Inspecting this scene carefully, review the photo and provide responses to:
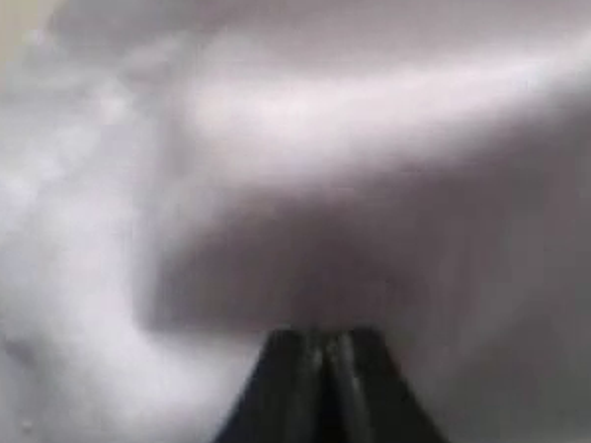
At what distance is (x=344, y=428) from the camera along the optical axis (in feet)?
0.313

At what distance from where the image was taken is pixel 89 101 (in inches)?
5.94

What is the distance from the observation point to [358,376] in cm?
10.3

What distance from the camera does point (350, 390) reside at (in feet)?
0.330

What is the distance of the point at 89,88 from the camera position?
15.1 centimetres

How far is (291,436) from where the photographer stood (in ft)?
0.301

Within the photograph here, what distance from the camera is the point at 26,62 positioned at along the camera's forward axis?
0.152 m

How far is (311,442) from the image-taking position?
93mm

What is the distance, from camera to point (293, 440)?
91 millimetres
